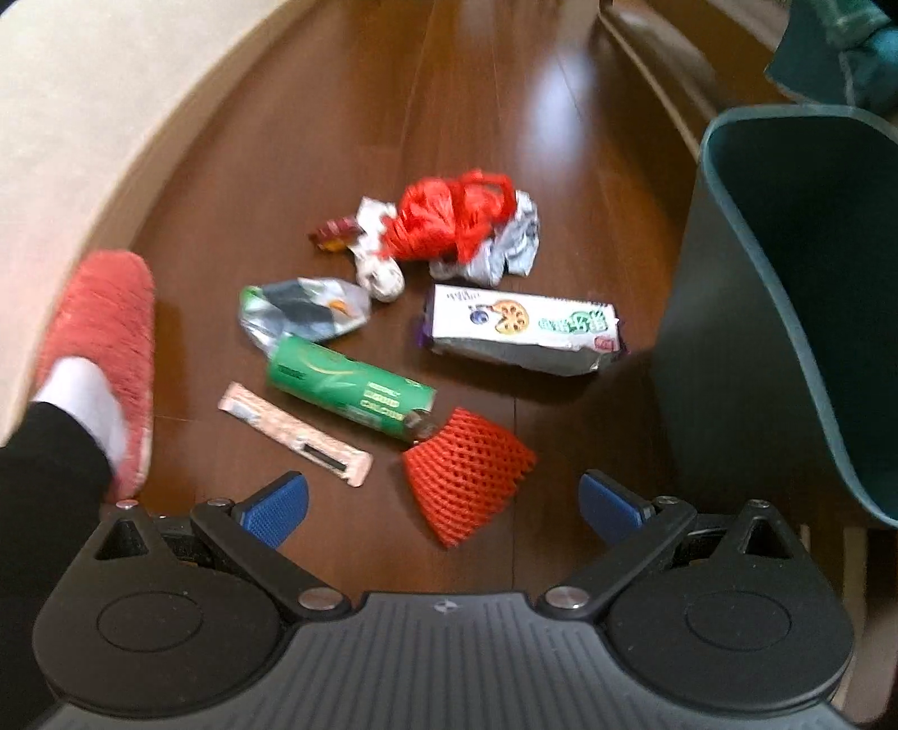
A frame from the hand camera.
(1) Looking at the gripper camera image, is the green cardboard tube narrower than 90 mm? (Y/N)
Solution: Y.
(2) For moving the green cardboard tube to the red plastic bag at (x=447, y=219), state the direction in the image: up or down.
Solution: Up.
